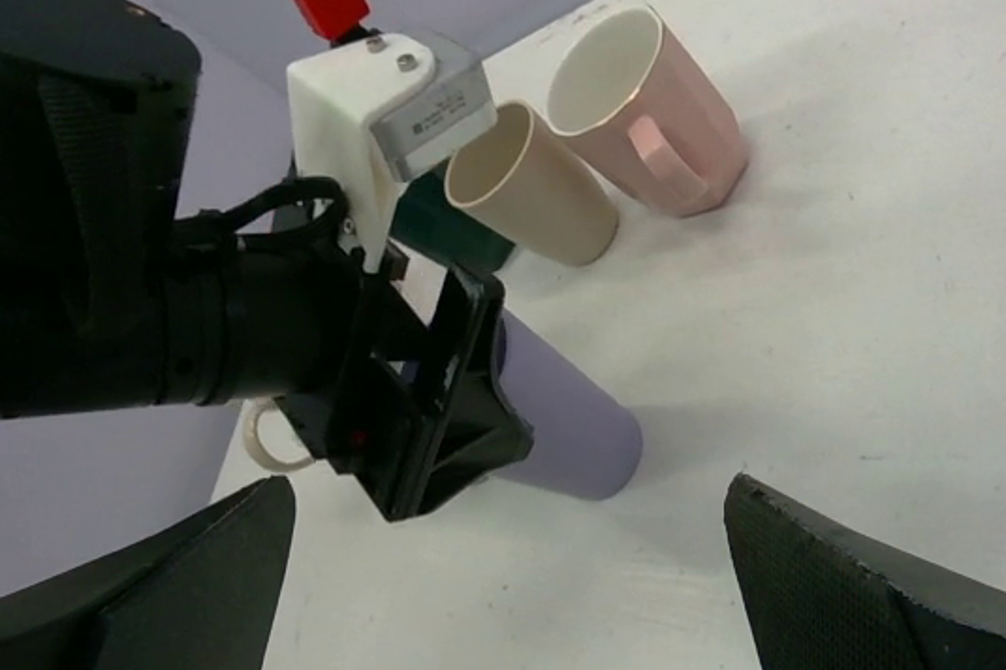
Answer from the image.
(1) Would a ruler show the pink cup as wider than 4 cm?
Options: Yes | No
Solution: Yes
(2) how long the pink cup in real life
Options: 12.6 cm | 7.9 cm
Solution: 12.6 cm
